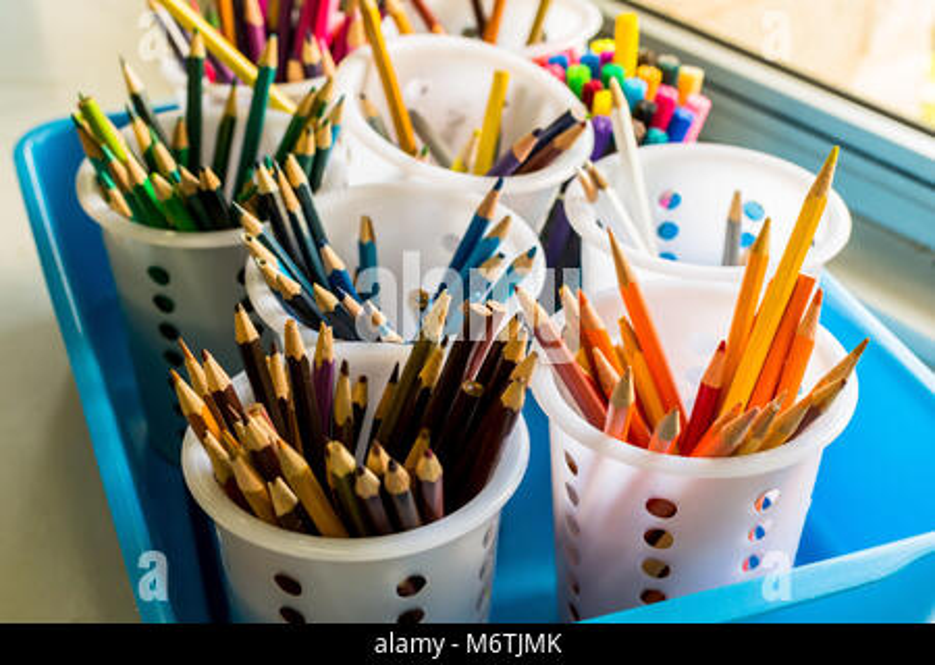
Prompt: Report the depth value at the yellow pencil at column 780, row 287. I need it in inches.
Response: 18.3

Prompt: For this image, determine the depth of the green pencil at column 258, row 111. I need it in inches.
Response: 22.7

Prompt: I'd like the distance from the camera to the white plastic cup at column 175, row 285. I need it in inches.
Response: 22.1

Prompt: Pick the nearer of the blue-dotted plastic cup at column 703, row 213 and the orange pencil at column 647, row 331.
Response: orange pencil

